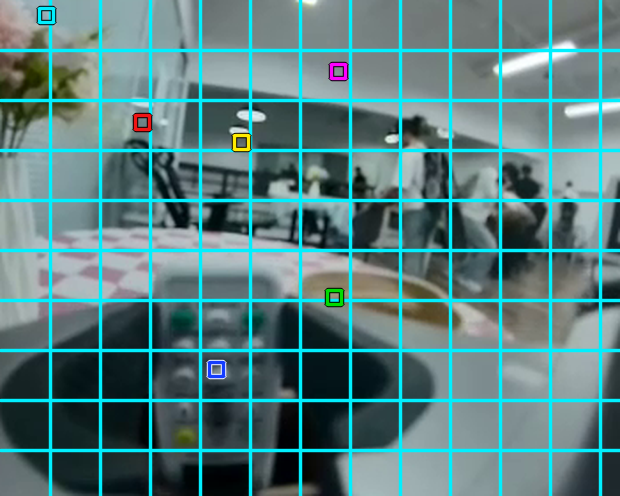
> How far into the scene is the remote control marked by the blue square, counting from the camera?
0.077 m
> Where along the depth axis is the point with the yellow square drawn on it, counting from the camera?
4.347 m
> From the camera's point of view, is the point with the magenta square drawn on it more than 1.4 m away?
Yes
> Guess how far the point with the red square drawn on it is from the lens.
1.330 m
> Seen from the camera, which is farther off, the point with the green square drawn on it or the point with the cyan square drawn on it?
The point with the green square drawn on it
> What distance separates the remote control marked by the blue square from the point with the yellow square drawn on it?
4.806 m
